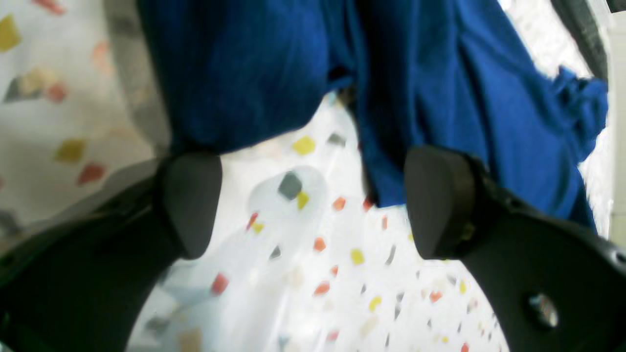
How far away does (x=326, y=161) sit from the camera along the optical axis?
0.482ft

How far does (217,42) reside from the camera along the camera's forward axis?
97 mm

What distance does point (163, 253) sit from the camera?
7.5 centimetres

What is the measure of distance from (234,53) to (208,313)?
0.348 ft

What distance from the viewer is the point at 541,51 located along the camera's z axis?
12.57 inches

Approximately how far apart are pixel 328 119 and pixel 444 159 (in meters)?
0.084

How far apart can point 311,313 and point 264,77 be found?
117 millimetres

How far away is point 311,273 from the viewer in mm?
138

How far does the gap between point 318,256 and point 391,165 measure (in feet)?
0.233

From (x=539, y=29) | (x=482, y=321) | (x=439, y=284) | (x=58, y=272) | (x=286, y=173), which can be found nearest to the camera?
(x=58, y=272)

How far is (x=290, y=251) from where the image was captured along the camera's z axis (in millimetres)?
133

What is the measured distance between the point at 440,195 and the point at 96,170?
0.116 metres

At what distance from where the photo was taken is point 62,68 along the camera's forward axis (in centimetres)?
9.0

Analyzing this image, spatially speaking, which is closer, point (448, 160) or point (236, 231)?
point (448, 160)

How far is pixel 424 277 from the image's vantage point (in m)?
0.188

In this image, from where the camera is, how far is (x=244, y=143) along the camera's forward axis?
116mm

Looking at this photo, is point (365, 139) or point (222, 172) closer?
point (222, 172)

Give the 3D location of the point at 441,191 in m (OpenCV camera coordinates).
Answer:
(0.035, 0.004, 0.076)

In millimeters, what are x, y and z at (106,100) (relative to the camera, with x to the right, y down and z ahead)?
(-78, -29, 97)

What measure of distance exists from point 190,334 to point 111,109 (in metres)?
0.093

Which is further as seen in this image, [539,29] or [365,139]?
[539,29]

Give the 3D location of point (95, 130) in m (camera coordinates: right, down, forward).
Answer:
(-0.080, -0.017, 0.095)

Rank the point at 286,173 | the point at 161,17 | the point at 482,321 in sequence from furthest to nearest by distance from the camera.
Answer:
1. the point at 482,321
2. the point at 286,173
3. the point at 161,17
